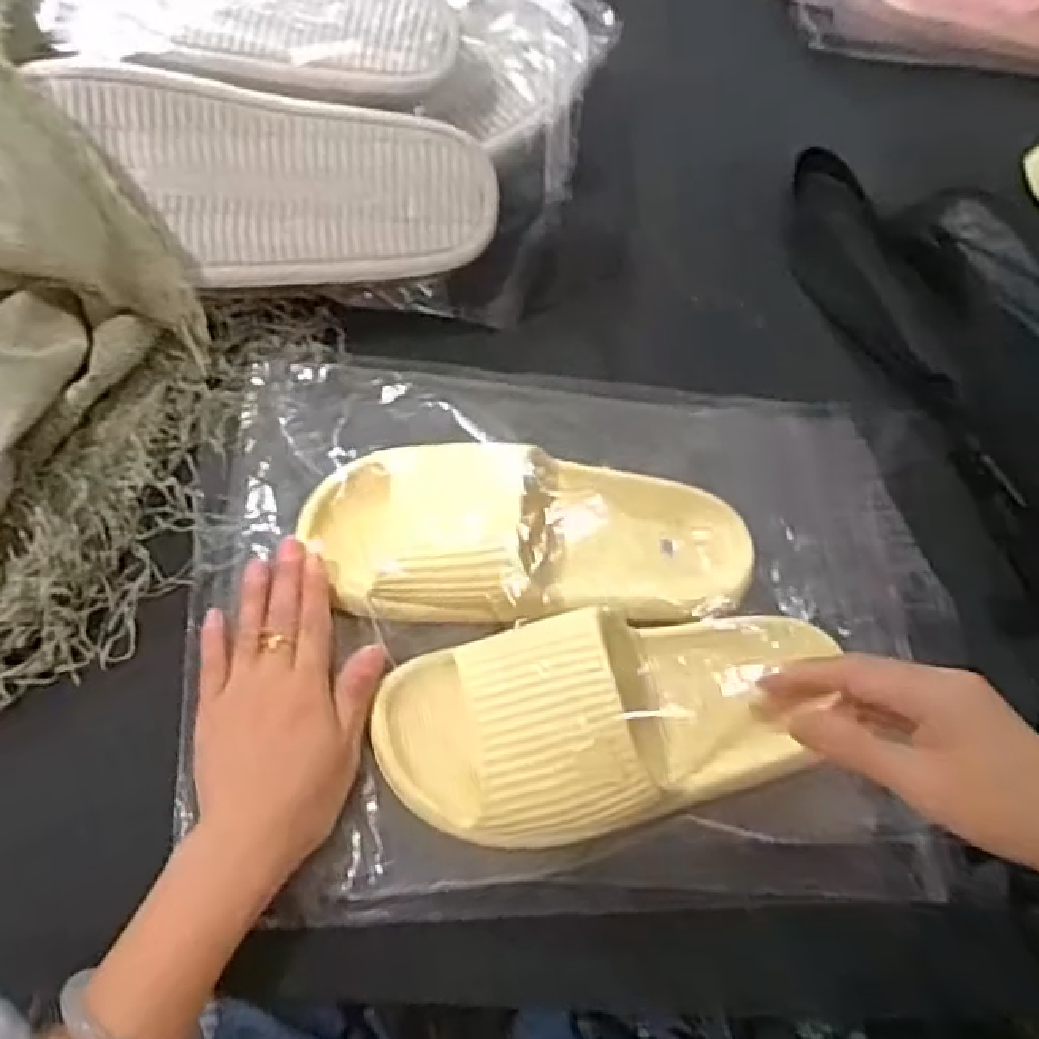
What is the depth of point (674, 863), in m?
0.436
